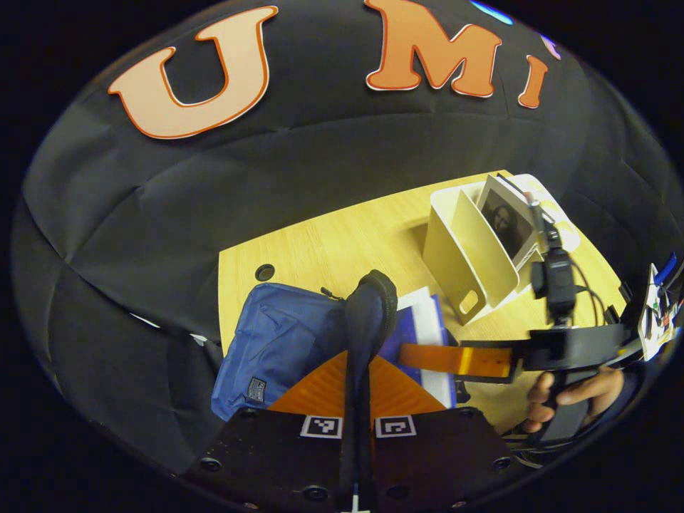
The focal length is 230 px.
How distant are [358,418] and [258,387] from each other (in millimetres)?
322

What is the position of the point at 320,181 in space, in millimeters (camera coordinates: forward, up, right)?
(558, 220, -57)

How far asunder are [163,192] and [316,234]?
44.1 centimetres

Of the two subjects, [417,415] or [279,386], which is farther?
[279,386]

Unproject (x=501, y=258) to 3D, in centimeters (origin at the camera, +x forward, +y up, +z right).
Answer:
(34.7, -0.3, 29.5)

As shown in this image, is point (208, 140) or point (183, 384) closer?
point (208, 140)

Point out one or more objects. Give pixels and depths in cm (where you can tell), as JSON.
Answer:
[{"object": "blue schoolbag", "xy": [279, 342], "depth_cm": 36.2}, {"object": "white-edged book", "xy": [425, 320], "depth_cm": 21.6}, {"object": "white bookshelf", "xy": [472, 256]}]

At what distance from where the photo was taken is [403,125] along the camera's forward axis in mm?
450

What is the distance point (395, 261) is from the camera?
21.93 inches

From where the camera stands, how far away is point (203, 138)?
0.335 metres

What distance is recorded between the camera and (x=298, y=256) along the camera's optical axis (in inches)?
23.92

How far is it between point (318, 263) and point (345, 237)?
0.374 feet

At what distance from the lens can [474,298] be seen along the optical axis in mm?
425

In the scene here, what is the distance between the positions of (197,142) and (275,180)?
22.3 centimetres

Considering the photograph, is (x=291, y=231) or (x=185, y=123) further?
(x=291, y=231)

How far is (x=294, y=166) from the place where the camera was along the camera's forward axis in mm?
486

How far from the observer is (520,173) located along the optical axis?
77.1 centimetres

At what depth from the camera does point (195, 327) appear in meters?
0.668
